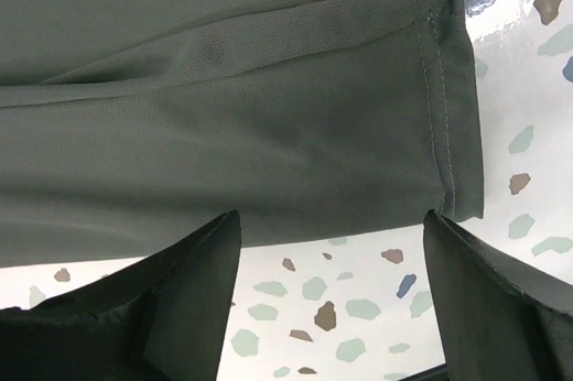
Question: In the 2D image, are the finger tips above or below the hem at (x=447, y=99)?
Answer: below

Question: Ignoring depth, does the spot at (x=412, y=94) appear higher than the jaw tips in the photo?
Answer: yes

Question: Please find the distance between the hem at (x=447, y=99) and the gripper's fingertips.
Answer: 69 mm

